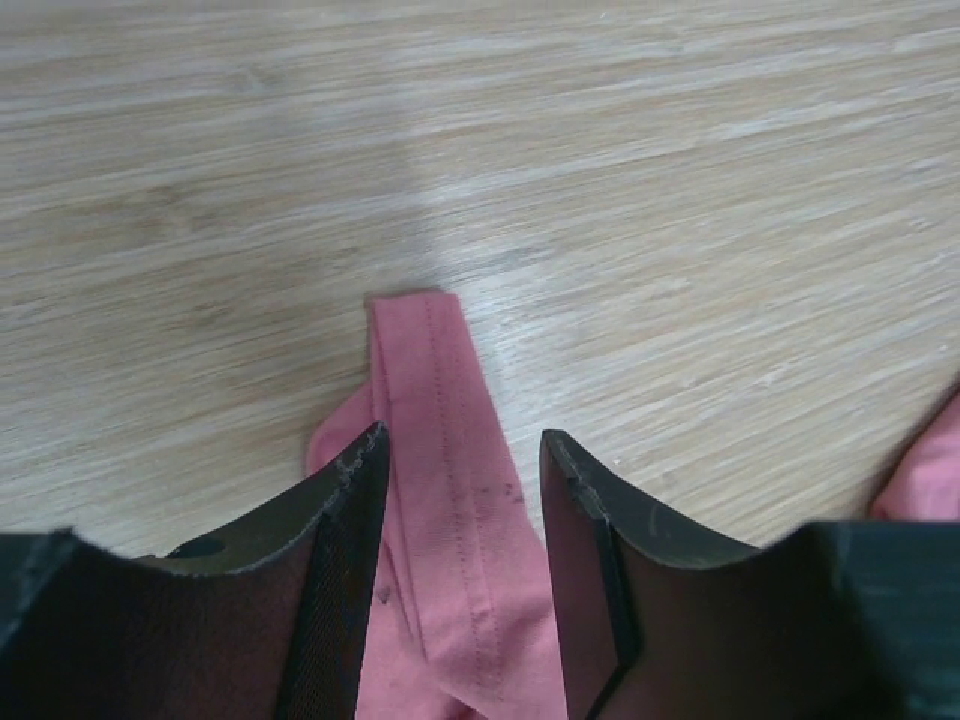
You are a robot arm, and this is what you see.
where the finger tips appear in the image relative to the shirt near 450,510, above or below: Above.
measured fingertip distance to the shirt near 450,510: 3 cm.
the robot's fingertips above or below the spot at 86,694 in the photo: Above.
